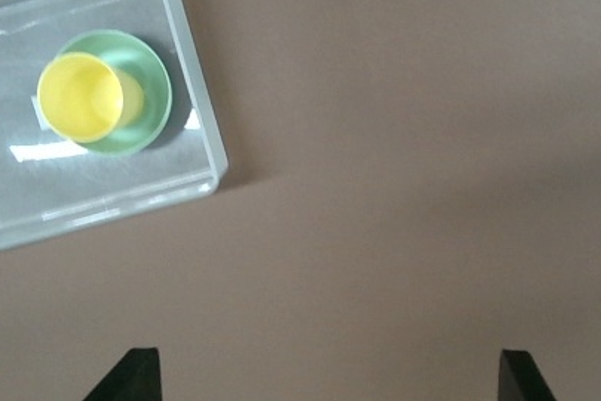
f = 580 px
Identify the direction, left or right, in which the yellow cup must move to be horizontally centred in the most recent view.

right

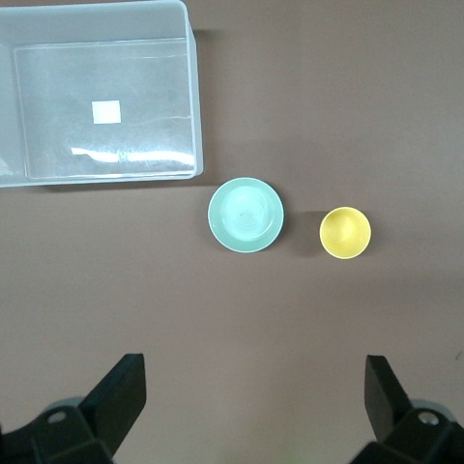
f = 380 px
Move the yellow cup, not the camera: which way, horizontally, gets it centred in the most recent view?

left

